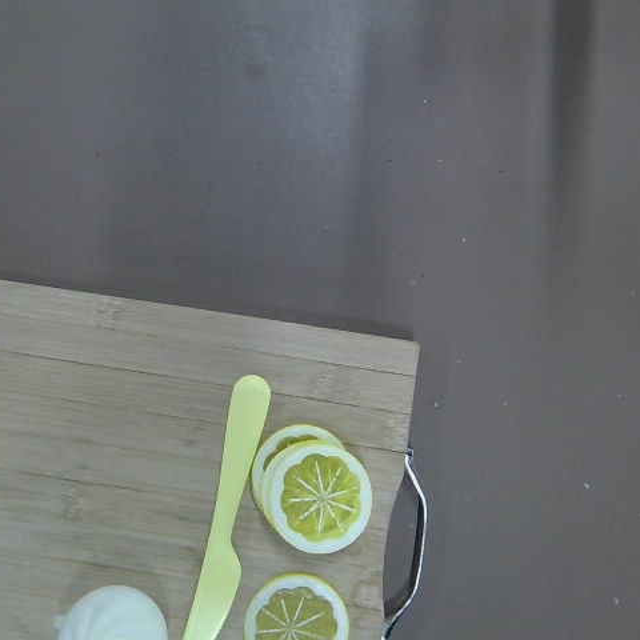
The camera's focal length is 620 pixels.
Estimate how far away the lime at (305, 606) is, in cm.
35.0
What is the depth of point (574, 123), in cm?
39.0
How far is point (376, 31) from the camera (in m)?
0.40
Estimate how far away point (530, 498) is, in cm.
37.2
